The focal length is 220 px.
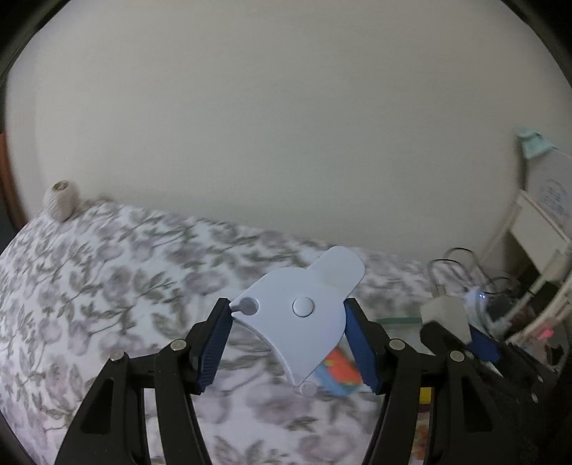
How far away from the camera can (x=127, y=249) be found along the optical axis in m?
0.326

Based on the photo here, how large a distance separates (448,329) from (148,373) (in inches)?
6.77

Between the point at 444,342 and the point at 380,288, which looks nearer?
the point at 444,342

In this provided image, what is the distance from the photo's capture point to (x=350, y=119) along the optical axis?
32.1cm

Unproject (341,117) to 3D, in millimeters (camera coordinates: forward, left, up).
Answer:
(320, -97, 220)

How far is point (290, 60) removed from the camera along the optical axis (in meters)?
0.266

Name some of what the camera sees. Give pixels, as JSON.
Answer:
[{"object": "flowered bedspread", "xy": [89, 286]}, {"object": "white shelf", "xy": [536, 229]}]

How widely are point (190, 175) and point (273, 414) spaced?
1.442 ft

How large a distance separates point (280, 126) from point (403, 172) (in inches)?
9.78

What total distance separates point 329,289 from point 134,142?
507 millimetres

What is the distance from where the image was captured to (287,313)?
4.13 inches

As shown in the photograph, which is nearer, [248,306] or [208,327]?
[208,327]

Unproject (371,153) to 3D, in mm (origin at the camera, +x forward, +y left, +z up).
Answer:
(354, -158, 168)

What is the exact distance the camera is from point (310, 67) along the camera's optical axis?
10.66 inches

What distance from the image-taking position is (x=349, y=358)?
25.4cm

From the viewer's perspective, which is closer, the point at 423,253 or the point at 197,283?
the point at 197,283

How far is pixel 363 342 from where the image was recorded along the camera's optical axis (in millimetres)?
81

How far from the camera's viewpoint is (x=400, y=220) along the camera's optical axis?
1.408 ft
